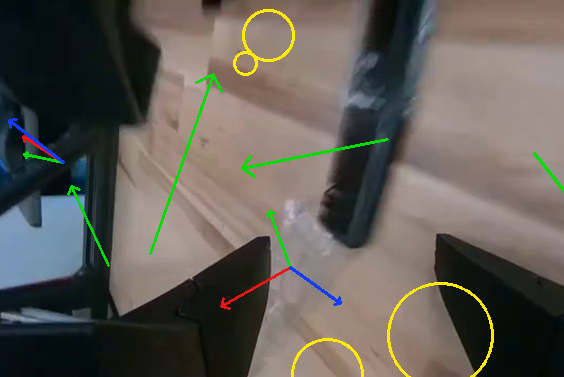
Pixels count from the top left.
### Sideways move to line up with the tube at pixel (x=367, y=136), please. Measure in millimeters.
Right by 6 mm.

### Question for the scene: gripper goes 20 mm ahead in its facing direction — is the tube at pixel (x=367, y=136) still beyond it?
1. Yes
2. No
1.

